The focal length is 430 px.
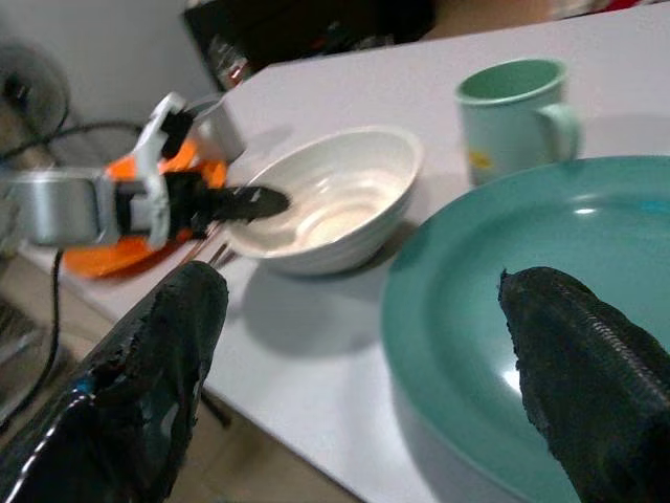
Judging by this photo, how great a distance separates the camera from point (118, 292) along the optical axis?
1.396 feet

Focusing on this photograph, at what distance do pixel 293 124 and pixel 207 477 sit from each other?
0.819 meters

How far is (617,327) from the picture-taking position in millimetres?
69

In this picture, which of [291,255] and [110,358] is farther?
[291,255]

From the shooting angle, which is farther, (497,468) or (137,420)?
(497,468)

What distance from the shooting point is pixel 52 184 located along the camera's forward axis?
27.9 cm

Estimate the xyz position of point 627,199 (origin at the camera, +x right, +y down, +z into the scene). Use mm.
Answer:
(194, -31, 273)

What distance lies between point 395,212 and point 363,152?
0.347 ft

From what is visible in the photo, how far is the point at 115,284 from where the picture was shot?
44.0 cm

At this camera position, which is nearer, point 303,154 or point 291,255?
point 291,255

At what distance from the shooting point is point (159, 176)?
0.319 metres

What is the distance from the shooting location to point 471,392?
0.699 feet

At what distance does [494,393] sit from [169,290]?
0.623ft

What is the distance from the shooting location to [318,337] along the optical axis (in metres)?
0.295

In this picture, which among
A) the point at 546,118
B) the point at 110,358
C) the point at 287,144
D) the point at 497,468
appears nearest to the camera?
the point at 110,358

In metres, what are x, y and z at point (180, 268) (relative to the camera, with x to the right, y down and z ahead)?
(-0.033, 0.005, 0.091)

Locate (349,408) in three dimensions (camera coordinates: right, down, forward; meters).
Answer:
(0.010, 0.094, 0.245)

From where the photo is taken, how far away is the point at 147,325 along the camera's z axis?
68 millimetres

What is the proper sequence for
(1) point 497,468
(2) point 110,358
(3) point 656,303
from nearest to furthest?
(2) point 110,358
(1) point 497,468
(3) point 656,303

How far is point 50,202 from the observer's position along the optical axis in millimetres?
279

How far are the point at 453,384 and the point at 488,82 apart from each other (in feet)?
0.867

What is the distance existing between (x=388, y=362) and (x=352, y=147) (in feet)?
0.700

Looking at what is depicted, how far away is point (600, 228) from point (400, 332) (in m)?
0.152
